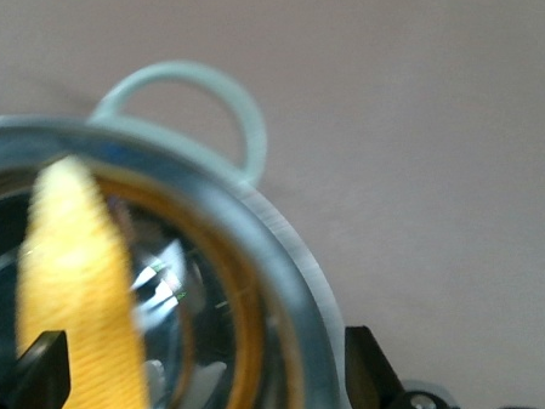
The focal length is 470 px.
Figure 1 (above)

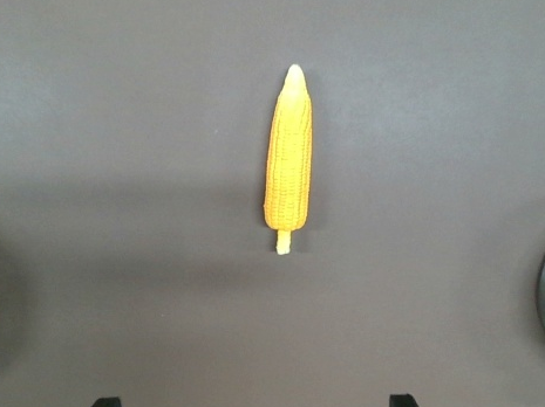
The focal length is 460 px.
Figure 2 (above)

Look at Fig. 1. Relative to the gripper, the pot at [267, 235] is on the right.
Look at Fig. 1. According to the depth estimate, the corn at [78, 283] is 181 mm from the camera.
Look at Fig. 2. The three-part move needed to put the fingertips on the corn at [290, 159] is 18 mm right, 105 mm up and 341 mm forward.
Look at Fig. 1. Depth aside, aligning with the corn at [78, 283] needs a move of 51 mm left and 11 mm up.
